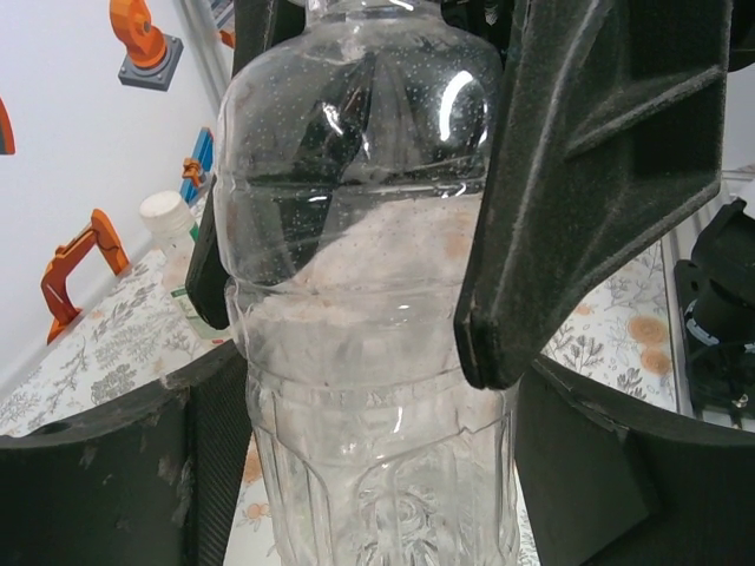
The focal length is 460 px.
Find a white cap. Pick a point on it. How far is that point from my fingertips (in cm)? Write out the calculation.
Where the fingertips would meet: at (376, 342), depth ≈ 14.9 cm
White cap: at (166, 212), depth ≈ 40.0 cm
Ahead = object depth - fingertip depth = 40.0 - 14.9 = 25.1 cm
Right of the fingertips ≈ -18.1 cm
Down from the fingertips ≈ -8.1 cm
Distance = sqrt(ahead^2 + right^2 + down^2) = sqrt(25.1^2 + (-18.1)^2 + (-8.1)^2) = 32.0 cm
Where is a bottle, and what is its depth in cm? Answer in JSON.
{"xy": [352, 140], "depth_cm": 7.1}
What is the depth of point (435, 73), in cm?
7.2
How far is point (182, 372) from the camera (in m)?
0.107
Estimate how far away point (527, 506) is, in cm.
11.4
